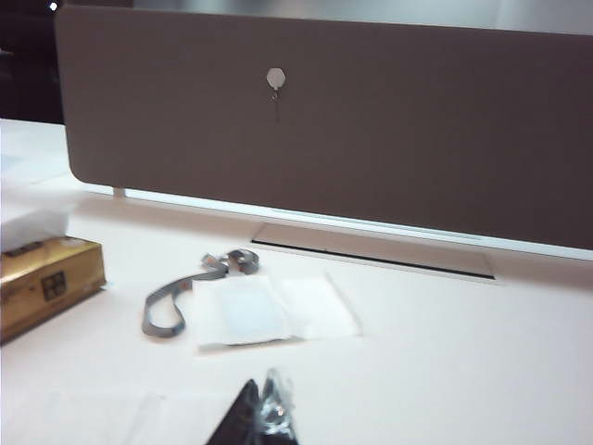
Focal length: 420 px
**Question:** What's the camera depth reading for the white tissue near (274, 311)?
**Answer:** 48.0 cm

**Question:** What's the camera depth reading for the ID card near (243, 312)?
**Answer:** 46.8 cm

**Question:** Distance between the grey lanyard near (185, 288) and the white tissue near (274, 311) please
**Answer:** 11.5 cm

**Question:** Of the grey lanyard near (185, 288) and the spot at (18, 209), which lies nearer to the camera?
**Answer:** the grey lanyard near (185, 288)

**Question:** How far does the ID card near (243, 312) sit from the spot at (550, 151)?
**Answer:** 52.9 cm

